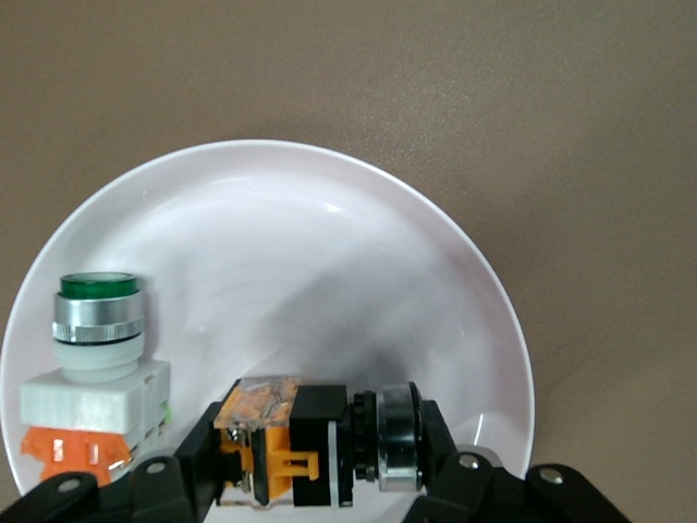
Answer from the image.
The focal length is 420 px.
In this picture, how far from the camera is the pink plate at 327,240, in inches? 5.9
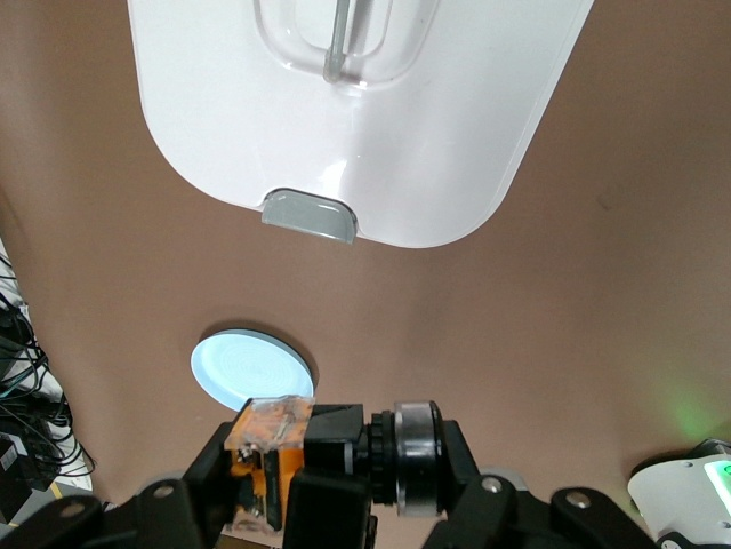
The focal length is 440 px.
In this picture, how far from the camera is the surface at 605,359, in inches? 21.6
